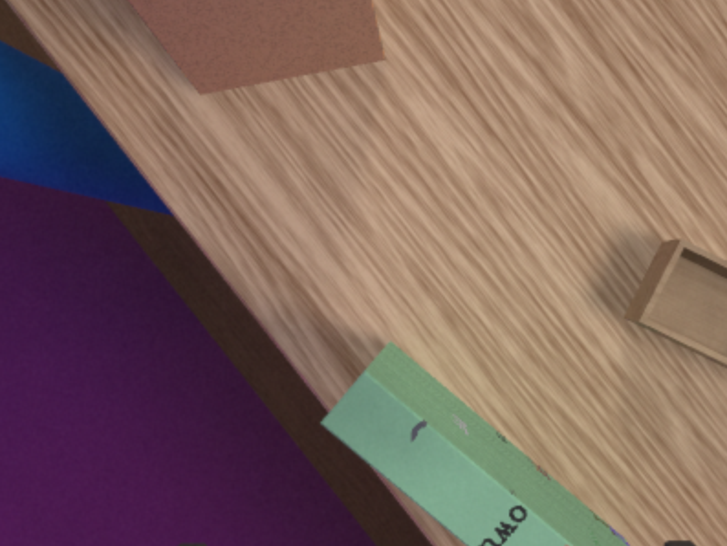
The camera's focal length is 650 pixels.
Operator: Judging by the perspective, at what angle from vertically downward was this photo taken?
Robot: ~7 degrees
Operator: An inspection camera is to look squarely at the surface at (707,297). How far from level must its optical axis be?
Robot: ~90 degrees
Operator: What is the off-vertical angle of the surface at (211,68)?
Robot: ~16 degrees
